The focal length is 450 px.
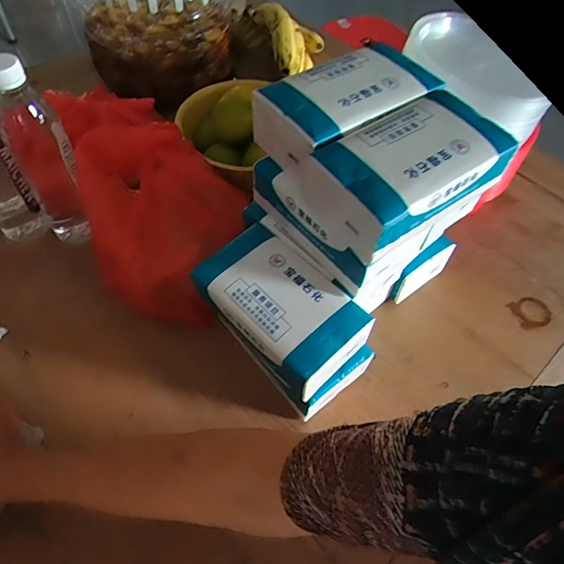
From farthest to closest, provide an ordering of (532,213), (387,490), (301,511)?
(532,213), (301,511), (387,490)

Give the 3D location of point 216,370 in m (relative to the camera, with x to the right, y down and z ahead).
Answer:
(-0.070, 0.094, 0.481)

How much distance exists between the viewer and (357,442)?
0.268 meters

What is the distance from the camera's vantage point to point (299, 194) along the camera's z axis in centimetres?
40.2

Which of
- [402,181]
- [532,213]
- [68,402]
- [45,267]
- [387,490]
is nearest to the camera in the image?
[387,490]

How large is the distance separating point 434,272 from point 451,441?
0.366m

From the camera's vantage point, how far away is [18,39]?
2114 mm

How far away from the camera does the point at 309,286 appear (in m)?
0.421

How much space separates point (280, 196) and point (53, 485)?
0.303 meters

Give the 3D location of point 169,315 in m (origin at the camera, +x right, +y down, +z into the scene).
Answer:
(-0.121, 0.036, 0.488)

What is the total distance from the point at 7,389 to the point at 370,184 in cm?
41.8

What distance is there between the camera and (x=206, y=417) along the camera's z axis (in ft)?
1.536

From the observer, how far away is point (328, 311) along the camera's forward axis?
41.2cm

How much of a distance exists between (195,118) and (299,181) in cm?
26.3

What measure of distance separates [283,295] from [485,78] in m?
0.310

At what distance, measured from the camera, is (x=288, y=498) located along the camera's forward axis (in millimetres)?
279

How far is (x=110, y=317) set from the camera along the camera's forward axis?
50.7cm

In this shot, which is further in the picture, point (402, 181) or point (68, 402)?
point (68, 402)

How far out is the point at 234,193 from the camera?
0.523 m

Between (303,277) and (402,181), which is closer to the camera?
(402,181)

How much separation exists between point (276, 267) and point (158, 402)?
0.624 feet

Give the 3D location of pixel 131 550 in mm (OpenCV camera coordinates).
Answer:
(-130, 232, 391)

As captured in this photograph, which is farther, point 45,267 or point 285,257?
point 45,267
